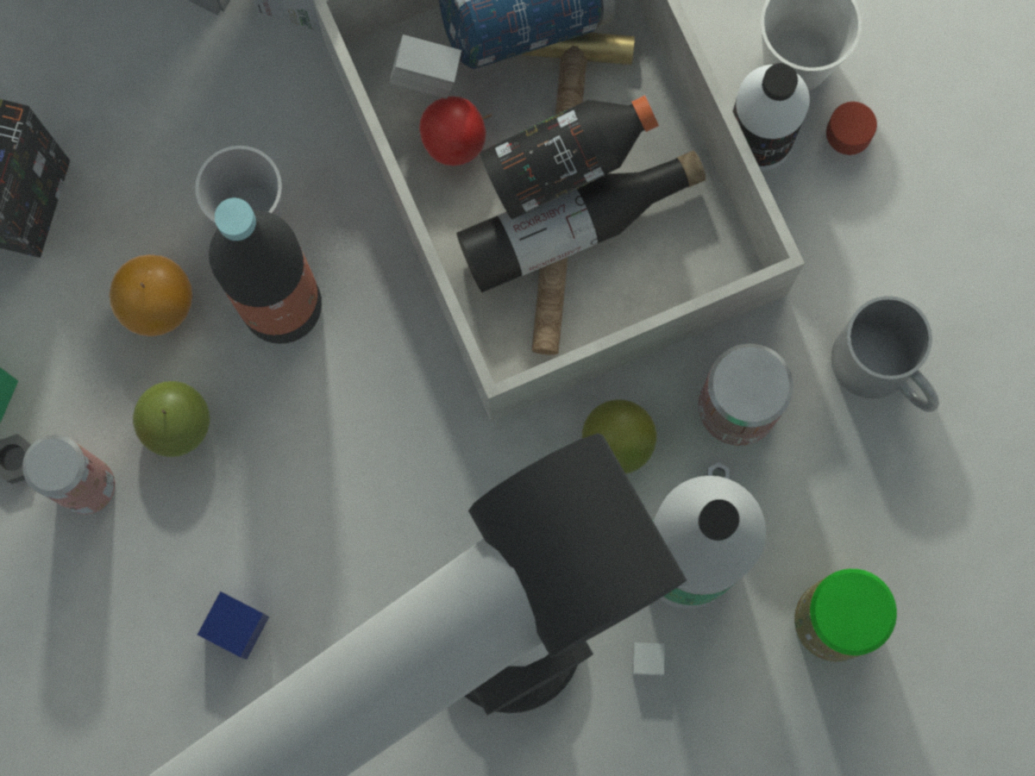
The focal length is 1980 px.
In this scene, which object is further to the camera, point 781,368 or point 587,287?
point 587,287

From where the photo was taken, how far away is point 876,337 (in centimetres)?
183.0

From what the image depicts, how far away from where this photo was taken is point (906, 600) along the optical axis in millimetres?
1789

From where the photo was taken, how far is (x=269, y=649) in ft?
5.85

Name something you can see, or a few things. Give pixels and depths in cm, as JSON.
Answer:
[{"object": "cylinder", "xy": [851, 128], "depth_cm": 184.2}, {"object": "block", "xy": [648, 659], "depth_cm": 175.4}]

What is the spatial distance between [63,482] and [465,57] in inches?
20.72

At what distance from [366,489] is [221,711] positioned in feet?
0.78

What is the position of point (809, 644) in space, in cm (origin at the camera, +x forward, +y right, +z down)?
(174.6, 25.7, 22.6)

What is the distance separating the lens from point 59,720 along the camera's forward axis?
1774 mm

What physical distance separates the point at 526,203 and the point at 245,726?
0.63 metres

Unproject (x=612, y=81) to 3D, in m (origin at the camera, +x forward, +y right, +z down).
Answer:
(1.879, 0.090, -0.291)

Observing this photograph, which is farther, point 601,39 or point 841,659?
point 601,39

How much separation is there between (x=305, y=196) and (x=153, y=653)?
0.45 m

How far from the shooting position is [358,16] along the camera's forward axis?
183.6cm

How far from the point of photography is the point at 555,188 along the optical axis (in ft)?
5.75

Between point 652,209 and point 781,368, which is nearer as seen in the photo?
point 781,368

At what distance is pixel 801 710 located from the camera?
1.77m

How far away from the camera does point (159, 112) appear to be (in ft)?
6.17
